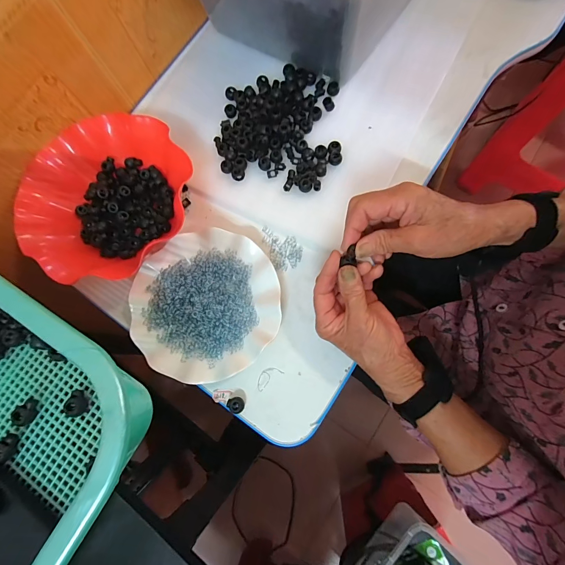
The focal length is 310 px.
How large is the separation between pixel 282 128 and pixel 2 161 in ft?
1.153

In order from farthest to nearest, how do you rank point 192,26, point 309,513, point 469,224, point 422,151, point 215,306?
point 309,513, point 192,26, point 422,151, point 215,306, point 469,224

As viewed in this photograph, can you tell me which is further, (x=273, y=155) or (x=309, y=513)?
(x=309, y=513)

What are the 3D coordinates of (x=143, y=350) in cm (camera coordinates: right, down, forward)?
(-16.6, 8.1, 37.2)

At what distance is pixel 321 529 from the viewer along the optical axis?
88.6 cm

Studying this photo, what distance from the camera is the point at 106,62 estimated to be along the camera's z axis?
0.430 meters

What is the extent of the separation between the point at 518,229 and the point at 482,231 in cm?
4.4

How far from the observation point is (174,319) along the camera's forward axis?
1.249 ft

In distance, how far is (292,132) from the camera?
1.386 ft

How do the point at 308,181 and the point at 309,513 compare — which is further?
the point at 309,513

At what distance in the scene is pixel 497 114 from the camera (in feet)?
3.665

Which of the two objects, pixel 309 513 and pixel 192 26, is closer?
pixel 192 26

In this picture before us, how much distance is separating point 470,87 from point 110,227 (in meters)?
0.536

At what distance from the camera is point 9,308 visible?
0.204 metres

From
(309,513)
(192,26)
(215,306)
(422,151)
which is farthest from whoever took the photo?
(309,513)

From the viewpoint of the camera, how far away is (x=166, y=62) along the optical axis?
501 mm

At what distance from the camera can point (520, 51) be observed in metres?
0.434

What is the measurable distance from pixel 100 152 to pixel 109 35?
5.92 inches

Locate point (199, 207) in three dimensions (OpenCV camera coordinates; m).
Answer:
(-0.116, -0.105, 0.435)

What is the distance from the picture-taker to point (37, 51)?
1.185 feet

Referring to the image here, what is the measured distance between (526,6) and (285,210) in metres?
0.470

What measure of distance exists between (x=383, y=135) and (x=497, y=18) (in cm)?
25.1

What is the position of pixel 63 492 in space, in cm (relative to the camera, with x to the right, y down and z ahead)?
(-18.4, 17.7, 26.2)
